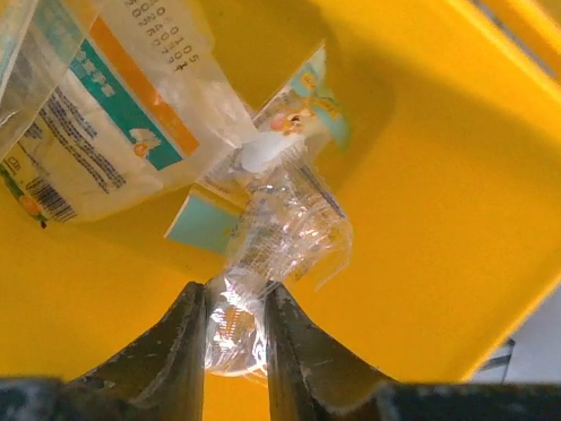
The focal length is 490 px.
### Which is farther away in this picture, the point at (247,307) or the point at (387,168)?
the point at (387,168)

### Depth order question: does the point at (207,419) come after the point at (380,162) going away from the camera?
no

### Need depth of the point at (205,276) from the camera.
26.3 cm

### Which is nearer to us in this shot, the point at (293,104) or the point at (127,260)?
the point at (293,104)

